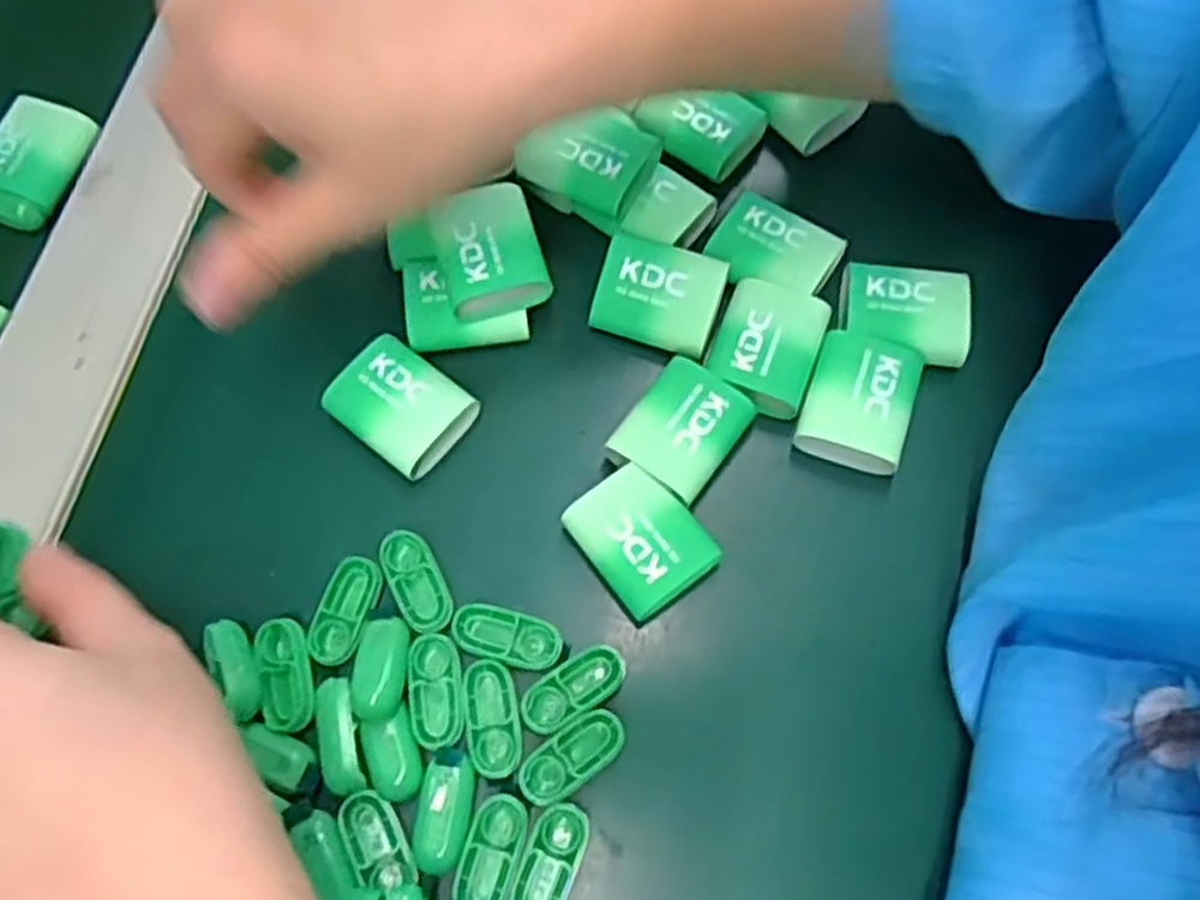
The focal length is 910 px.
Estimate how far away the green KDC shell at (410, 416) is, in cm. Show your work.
Edge pixels: (349, 362), (452, 448)
Real span: about 4.6 cm
Apparent span = sqrt((452 - 349)^2 + (448 - 362)^2) = 134 px
Depth = focal length * real span / apparent span = 910 * 4.6 / 134 = 31.2 cm
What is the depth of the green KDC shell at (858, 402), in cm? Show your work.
Edge pixels: (879, 338), (841, 466)
Real span: about 4.5 cm
Apparent span = sqrt((879 - 841)^2 + (466 - 338)^2) = 134 px
Depth = focal length * real span / apparent span = 910 * 4.5 / 134 = 30.6 cm
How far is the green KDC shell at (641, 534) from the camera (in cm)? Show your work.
Edge pixels: (596, 484), (683, 593)
Real span: about 4.4 cm
Apparent span = sqrt((683 - 596)^2 + (593 - 484)^2) = 139 px
Depth = focal length * real span / apparent span = 910 * 4.4 / 139 = 28.8 cm
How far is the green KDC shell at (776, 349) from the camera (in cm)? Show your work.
Edge pixels: (801, 293), (759, 413)
Real span: about 4.3 cm
Apparent span = sqrt((801 - 759)^2 + (413 - 293)^2) = 127 px
Depth = focal length * real span / apparent span = 910 * 4.3 / 127 = 30.8 cm
